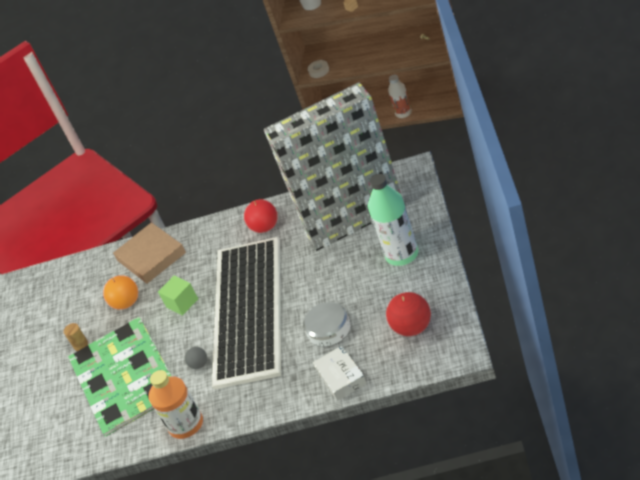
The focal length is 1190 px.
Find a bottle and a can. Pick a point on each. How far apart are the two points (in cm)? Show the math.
Bottle: at (175, 405), depth: about 207.9 cm
Can: at (326, 324), depth: about 219.2 cm
Offset across the image: about 29.7 cm
Depth offset = 219.2 - 207.9 = 11.3 cm
Distance = sqrt(offset across the image^2 + depth offset^2) = sqrt(29.7^2 + 11.3^2) = 31.8 cm
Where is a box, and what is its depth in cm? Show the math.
Pixel: (339, 373)
Edge pixels: (325, 382), (353, 363)
Span in pixels = sqrt((353 - 325)^2 + (382 - 363)^2) = 34 px
Physical span: about 6.1 cm
Distance = focal length * physical span / span in pixels = 1190 * 6.1 / 34 = 213.5 cm
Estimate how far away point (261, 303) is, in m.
2.302
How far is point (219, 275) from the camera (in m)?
2.394
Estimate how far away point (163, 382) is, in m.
2.063
